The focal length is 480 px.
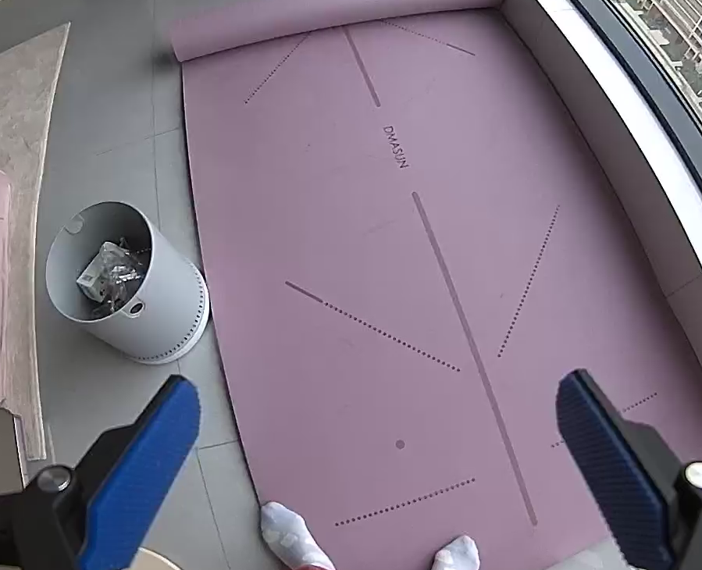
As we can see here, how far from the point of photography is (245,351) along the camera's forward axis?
3.073 ft

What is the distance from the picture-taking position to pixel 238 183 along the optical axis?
1.07 m

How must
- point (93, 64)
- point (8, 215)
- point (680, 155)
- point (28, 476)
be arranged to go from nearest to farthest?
point (28, 476) → point (680, 155) → point (8, 215) → point (93, 64)

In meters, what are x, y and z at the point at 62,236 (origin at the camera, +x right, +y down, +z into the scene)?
(-0.518, -0.078, 0.744)

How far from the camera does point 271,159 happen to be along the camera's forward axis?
1.09 m

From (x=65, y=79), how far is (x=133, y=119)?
1.277 feet

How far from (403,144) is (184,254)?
0.57m

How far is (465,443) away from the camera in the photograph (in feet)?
2.85

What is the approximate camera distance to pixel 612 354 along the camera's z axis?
913mm

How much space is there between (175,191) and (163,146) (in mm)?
151

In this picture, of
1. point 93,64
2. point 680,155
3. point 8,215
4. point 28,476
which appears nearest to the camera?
point 28,476

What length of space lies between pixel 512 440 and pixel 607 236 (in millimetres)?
524

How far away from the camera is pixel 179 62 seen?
1223 millimetres

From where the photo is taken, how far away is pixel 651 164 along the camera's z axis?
34.53 inches

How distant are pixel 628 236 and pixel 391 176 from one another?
590mm

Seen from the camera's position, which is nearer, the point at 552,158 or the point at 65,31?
the point at 552,158

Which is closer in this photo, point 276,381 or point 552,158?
point 276,381

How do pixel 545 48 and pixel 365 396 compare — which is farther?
pixel 545 48

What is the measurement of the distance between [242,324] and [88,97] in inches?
34.82

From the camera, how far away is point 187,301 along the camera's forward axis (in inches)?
34.12

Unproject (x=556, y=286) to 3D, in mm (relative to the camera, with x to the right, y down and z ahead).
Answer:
(442, 9, 970)

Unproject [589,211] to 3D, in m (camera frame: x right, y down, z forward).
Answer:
(0.565, -0.167, 1.028)

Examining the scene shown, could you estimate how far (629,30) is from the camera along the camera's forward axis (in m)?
0.98
